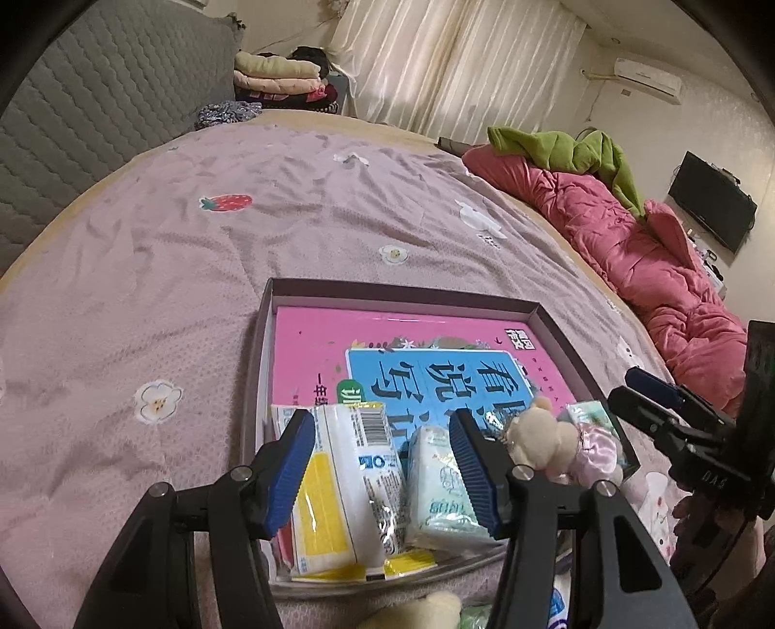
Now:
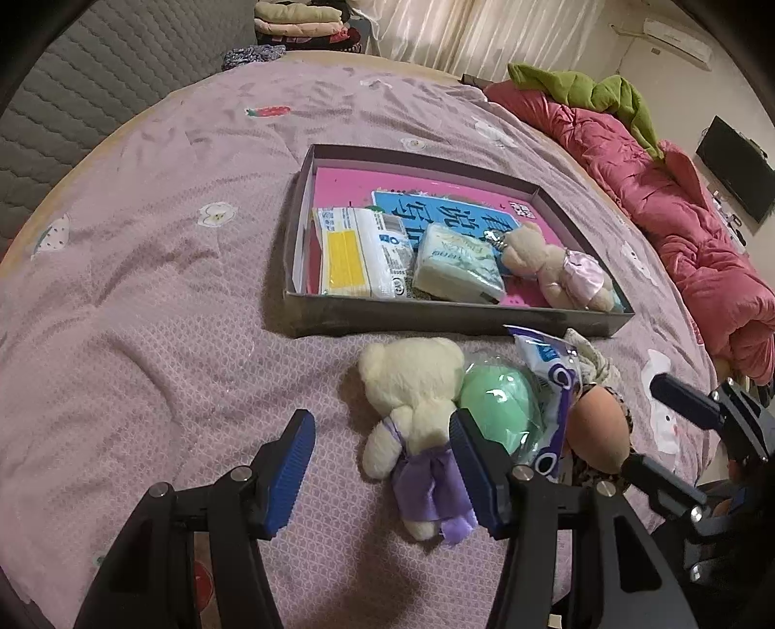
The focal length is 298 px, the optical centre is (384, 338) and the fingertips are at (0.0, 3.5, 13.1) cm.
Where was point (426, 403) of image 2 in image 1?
out of view
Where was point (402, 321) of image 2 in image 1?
[397, 585]
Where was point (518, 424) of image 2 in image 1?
out of view
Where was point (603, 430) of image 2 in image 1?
out of view
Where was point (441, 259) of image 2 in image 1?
[442, 521]
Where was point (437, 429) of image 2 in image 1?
out of view
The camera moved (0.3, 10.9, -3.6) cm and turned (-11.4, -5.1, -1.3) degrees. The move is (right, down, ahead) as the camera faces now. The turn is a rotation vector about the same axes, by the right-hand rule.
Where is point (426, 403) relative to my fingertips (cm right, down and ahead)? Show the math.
Match in image 1: out of view, so can't triangulate
Depth by eye: about 13.7 cm
Right of the camera = (x - centre x) * depth / focal length = (426 - 384) * 13.7 / 298 = 1.9 cm
Down from the camera = (y - centre y) * depth / focal length = (403 - 338) * 13.7 / 298 = 3.0 cm
From the fingertips = (right, down, depth) - fingertips = (1.9, 3.0, 13.7) - (0.0, 3.5, 13.1) = (1.9, -0.5, 0.6) cm
Between the fingers? maybe
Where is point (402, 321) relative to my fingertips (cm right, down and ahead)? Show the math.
Match in image 1: (397, 585)
Lens distortion: too large to triangulate
Depth by eye: about 16.9 cm
Right of the camera = (x - centre x) * depth / focal length = (402 - 384) * 16.9 / 298 = 1.0 cm
Down from the camera = (y - centre y) * depth / focal length = (321 - 338) * 16.9 / 298 = -1.0 cm
From the fingertips = (right, down, depth) - fingertips = (1.0, -1.0, 16.9) - (0.0, 3.5, 13.1) = (1.0, -4.5, 3.8) cm
Between the fingers? no
